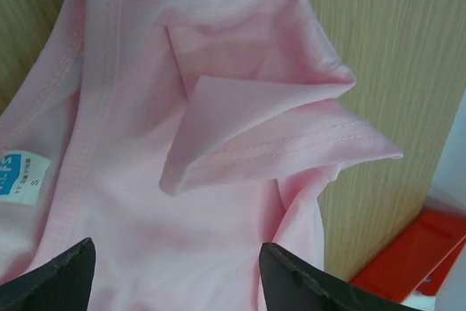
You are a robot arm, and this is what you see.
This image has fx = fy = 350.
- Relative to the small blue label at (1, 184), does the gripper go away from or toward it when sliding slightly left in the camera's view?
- Toward
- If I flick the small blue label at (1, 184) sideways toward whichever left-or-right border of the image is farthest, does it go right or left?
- Right
